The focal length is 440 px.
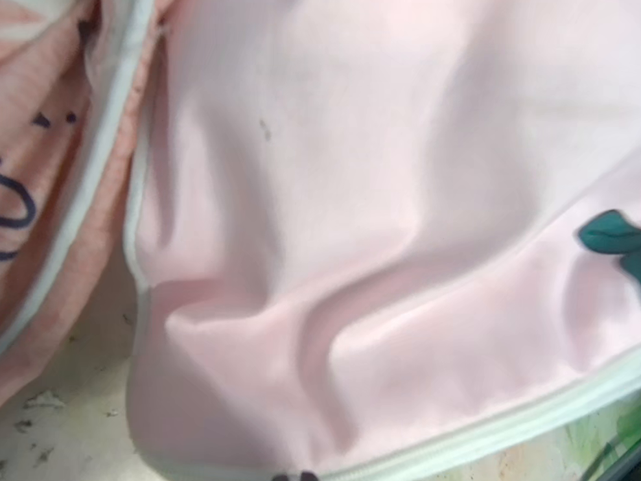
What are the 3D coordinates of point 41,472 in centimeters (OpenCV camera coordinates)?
(-8.4, 6.5, 13.0)

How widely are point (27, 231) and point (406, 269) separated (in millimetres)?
84

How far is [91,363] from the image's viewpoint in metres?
0.138

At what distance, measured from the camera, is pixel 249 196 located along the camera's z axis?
9.1 cm

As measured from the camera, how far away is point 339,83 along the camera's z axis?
0.084 metres

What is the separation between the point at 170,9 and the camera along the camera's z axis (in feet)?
0.277

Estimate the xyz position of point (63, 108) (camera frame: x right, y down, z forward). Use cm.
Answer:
(-5.5, -2.6, 8.9)

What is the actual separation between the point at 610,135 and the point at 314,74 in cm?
6.2

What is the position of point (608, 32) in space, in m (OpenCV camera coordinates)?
(0.055, -0.038, 0.084)

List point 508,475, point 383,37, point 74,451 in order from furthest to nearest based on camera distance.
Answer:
point 508,475 → point 74,451 → point 383,37

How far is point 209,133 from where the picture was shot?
0.291 ft

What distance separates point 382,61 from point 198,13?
38 millimetres

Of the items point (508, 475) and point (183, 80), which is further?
point (508, 475)

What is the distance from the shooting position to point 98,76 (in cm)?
8.4

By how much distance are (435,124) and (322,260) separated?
3.7 cm

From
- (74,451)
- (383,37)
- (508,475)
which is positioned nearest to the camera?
(383,37)

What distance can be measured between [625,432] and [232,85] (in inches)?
15.55

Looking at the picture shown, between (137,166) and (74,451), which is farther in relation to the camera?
(74,451)

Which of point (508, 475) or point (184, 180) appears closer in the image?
point (184, 180)

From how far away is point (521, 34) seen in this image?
8.4 centimetres

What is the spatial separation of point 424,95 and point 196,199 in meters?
0.052

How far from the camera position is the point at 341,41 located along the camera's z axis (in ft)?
0.266

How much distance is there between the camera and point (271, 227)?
3.65 inches
